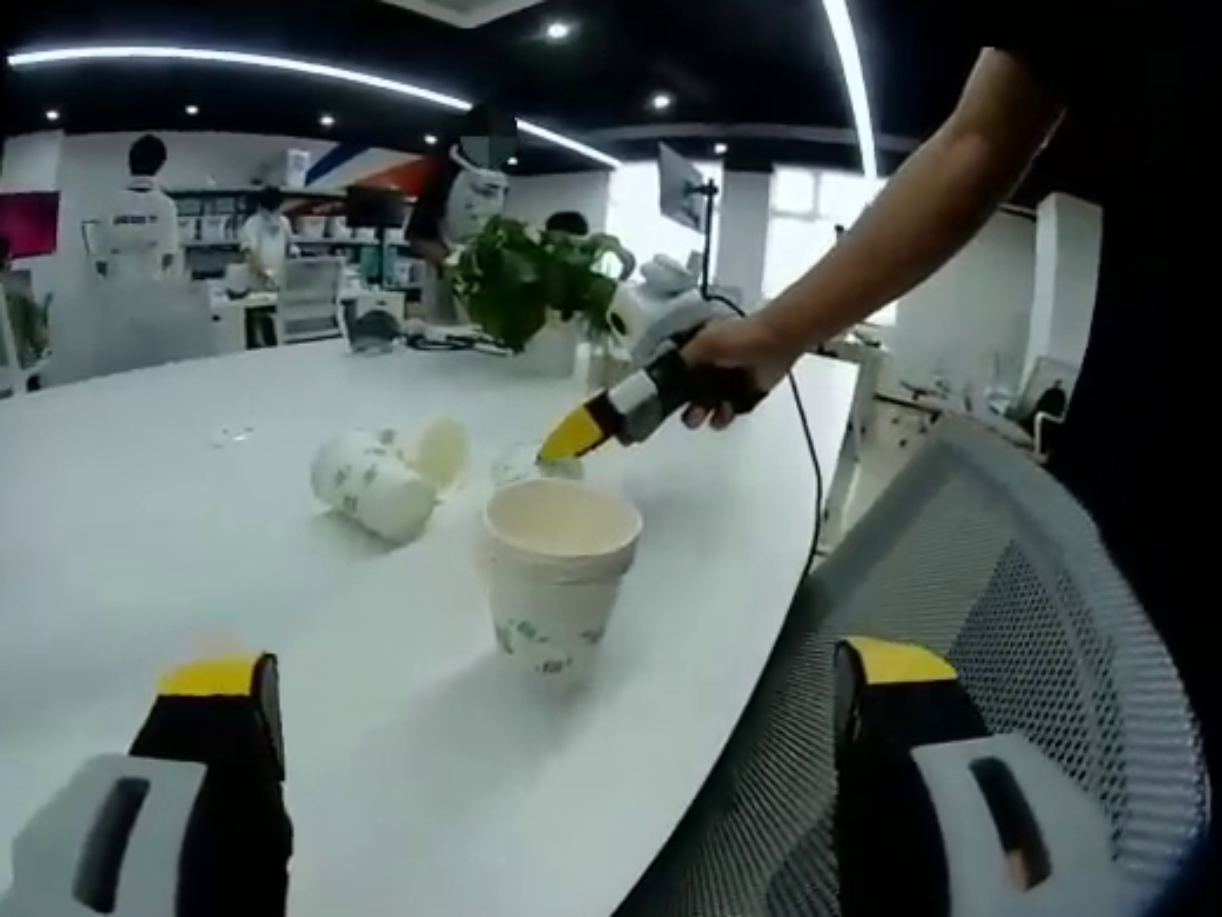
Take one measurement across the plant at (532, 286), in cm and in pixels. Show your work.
Physical size ≈ 23.0 cm
Opposite edges: (521, 350), (542, 234)
Size in the image = √((542 - 521)² + (350 - 234)²) = 118 px
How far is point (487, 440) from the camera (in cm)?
59.4
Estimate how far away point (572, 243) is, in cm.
89.5
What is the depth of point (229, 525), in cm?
34.2
